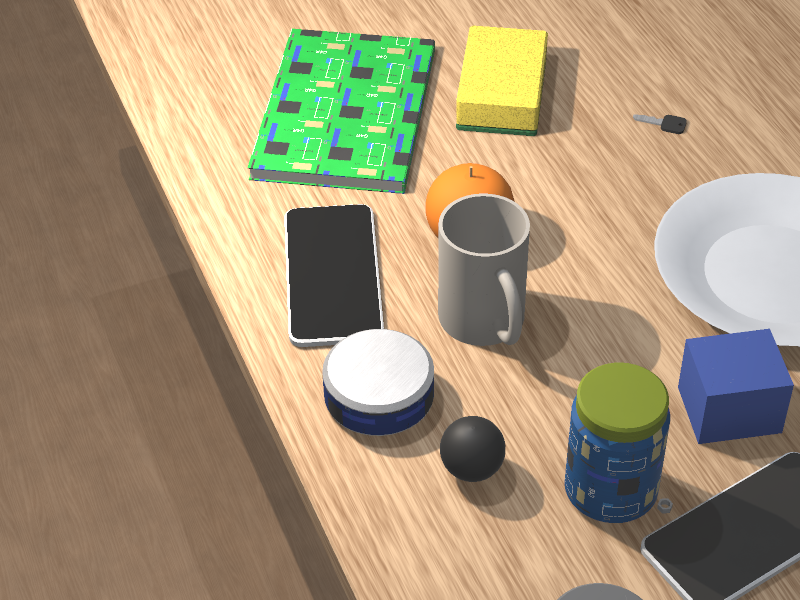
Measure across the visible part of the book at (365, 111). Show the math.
Actual size ≈ 14.0 cm
Edges: (268, 103), (420, 116)
Size in pixels = sqrt((420 - 268)^2 + (116 - 103)^2) = 153 px
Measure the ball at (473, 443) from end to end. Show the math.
Actual size ≈ 4.7 cm
Edges: (473, 416), (473, 481)
Size in pixels = 481 - 416 = 65 px
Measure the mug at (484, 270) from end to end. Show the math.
Actual size ≈ 12.0 cm
Edges: (484, 194), (484, 345)
Size in pixels = 345 - 194 = 151 px
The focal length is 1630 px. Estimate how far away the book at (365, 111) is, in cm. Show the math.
Distance from the camera = focal length * actual size / size in pixels = 1630 * 14.0 / 153 = 149.2 cm
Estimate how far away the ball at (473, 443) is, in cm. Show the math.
Distance from the camera = focal length * actual size / size in pixels = 1630 * 4.7 / 65 = 117.9 cm
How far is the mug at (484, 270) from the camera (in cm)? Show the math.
Distance from the camera = focal length * actual size / size in pixels = 1630 * 12.0 / 151 = 129.5 cm
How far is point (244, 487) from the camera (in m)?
2.163
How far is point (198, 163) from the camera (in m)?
1.450
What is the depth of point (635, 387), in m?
1.119
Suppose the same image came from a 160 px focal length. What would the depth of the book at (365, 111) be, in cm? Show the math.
Distance from the camera = focal length * actual size / size in pixels = 160 * 14.0 / 153 = 14.6 cm
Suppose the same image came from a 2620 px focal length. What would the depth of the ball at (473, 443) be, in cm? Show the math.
Distance from the camera = focal length * actual size / size in pixels = 2620 * 4.7 / 65 = 189.4 cm
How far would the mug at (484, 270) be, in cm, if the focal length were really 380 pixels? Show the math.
Distance from the camera = focal length * actual size / size in pixels = 380 * 12.0 / 151 = 30.2 cm
